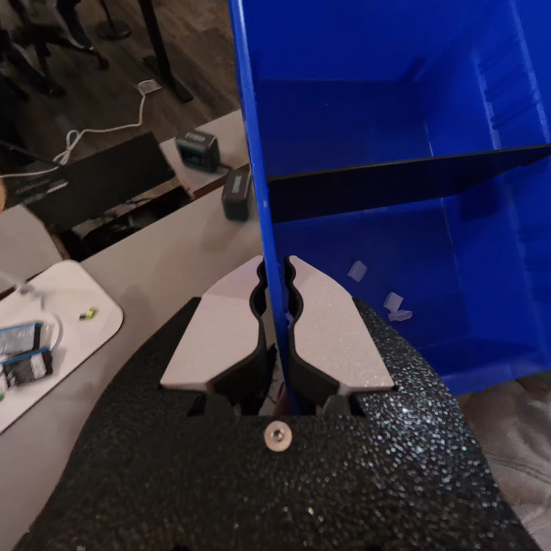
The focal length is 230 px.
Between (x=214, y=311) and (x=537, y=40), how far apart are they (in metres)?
0.274

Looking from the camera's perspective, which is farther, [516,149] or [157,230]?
[157,230]

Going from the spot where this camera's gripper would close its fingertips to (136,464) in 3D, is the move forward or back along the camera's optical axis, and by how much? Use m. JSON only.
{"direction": "back", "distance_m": 0.099}

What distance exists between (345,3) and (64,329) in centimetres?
50.6

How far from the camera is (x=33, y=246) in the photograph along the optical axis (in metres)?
0.406

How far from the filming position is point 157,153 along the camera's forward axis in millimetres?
470

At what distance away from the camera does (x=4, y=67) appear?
1.561m

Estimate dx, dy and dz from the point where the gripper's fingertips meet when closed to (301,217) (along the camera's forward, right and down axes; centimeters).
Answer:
(5.2, 2.2, -4.0)

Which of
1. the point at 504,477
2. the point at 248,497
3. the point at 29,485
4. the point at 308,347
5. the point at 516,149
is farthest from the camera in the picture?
the point at 29,485

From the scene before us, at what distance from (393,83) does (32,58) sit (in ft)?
8.105

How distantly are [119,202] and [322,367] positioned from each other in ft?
1.832

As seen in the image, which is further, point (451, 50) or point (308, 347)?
point (451, 50)

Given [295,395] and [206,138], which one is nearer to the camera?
[295,395]

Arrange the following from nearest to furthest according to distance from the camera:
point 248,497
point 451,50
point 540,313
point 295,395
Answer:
point 248,497, point 295,395, point 540,313, point 451,50

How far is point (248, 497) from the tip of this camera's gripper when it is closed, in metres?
0.114

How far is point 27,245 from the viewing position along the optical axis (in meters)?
0.405

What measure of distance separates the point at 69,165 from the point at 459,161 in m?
0.554

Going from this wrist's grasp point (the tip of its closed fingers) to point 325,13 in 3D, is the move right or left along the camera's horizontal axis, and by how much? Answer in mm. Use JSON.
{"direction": "right", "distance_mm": 36}

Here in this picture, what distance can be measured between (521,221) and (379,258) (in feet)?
0.346

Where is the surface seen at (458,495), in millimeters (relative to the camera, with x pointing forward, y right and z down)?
(42, 33, 40)

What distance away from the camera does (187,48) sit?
6.084 feet

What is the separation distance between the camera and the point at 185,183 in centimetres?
48.5

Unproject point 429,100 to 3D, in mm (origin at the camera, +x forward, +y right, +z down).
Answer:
(224, 149, -170)

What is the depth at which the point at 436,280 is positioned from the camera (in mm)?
222

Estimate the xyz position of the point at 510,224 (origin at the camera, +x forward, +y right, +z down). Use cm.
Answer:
(18.8, 19.1, -4.1)

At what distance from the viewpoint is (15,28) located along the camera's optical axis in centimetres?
146.1

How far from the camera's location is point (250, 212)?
47.1 centimetres
